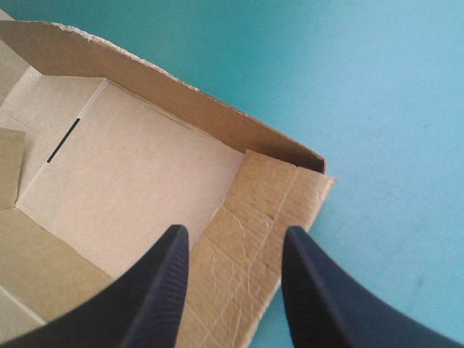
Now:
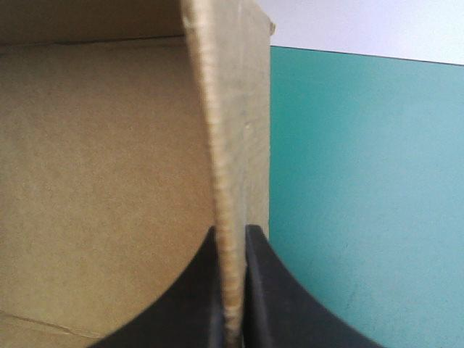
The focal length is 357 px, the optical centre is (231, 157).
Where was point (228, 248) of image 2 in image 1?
moved
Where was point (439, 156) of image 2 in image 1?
[345, 17]
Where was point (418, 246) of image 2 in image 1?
[312, 101]
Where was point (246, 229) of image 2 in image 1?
on the gripper
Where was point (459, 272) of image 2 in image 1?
[343, 124]
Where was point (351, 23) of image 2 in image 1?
out of view
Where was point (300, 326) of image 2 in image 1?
on the gripper
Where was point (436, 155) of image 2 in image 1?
[342, 16]
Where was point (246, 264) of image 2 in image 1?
on the gripper
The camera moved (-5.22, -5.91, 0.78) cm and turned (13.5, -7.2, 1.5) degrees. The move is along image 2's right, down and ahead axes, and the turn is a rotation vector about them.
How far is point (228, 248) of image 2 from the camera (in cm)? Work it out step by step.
Match in image 1: it moved, so can't triangulate
Estimated depth ≈ 9.1 cm
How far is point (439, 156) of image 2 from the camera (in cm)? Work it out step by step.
Match in image 1: (345, 17)
Lens distortion: small
Without the rotation = (345, 17) rotated by (-13.5, 7.2, -1.5) degrees = (385, 100)
Parallax in y = 100 - 156 = -56 px
Pixels from centre = 100 - 157 = -57 px
Depth = (focal length * move down - pixels from centre * move ahead) / parallax = (357 * (-5.91) - (-57) * 0.78) / (-56) = (-2109.87 - (-44.46)) / (-56) = -2065.41 / (-56) = 36.9 cm
